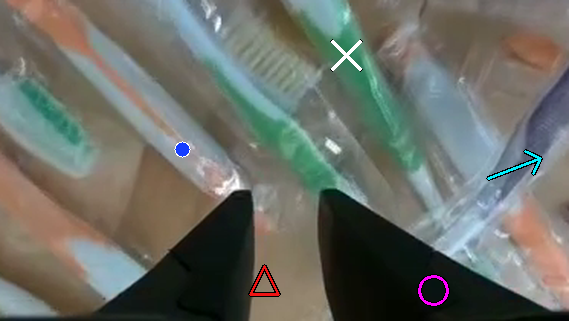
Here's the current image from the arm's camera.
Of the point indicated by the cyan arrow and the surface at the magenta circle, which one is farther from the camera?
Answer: the point indicated by the cyan arrow
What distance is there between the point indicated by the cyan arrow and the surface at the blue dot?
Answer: about 3.9 inches
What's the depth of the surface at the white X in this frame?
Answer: about 5.4 inches
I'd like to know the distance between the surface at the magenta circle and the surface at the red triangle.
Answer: about 4.1 inches
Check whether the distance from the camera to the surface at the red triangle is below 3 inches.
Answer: no
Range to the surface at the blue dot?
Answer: about 5.7 inches
